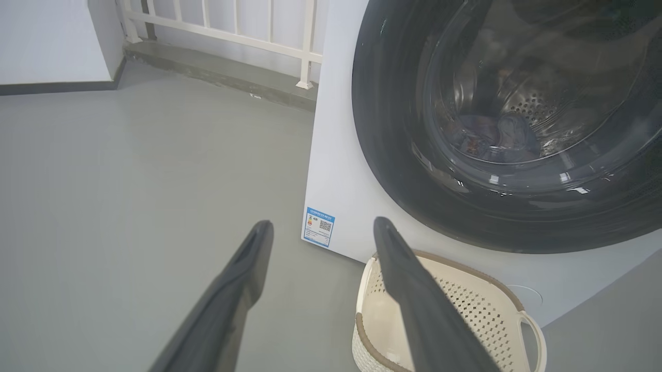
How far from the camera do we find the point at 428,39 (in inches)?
12.24

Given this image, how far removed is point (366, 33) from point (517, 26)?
0.596ft

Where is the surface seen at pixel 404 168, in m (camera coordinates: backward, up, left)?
(-0.380, 0.017, -0.111)

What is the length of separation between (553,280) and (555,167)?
0.223 meters

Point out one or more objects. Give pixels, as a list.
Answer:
- clothes (491, 137)

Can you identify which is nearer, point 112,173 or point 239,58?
point 112,173

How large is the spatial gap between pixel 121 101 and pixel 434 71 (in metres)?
1.253

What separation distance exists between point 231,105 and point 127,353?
0.923 meters

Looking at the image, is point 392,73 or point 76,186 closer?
point 392,73

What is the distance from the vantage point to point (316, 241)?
0.597 m

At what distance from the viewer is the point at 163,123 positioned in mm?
941

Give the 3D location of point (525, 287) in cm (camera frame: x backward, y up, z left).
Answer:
(-46.5, -20.3, -36.8)

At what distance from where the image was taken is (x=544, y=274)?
1.430 ft

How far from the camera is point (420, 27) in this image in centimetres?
29.7

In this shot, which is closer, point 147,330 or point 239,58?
point 147,330

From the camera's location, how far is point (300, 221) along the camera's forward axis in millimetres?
674

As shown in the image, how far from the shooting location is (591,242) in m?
0.324

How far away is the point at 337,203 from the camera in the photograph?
0.510 meters
